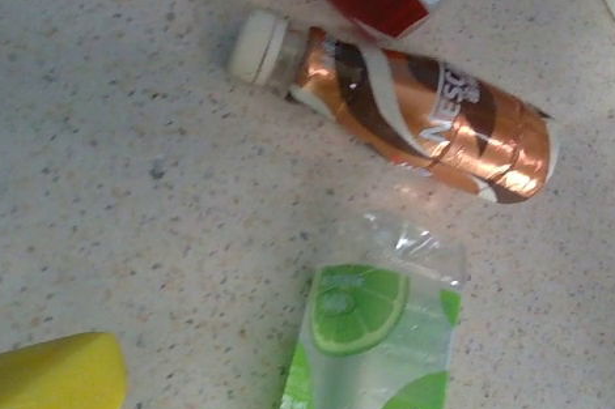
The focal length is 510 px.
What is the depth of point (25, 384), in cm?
7.0
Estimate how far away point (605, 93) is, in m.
0.40
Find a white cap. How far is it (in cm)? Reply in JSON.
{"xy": [259, 39], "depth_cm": 21.7}
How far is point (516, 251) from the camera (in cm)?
31.3
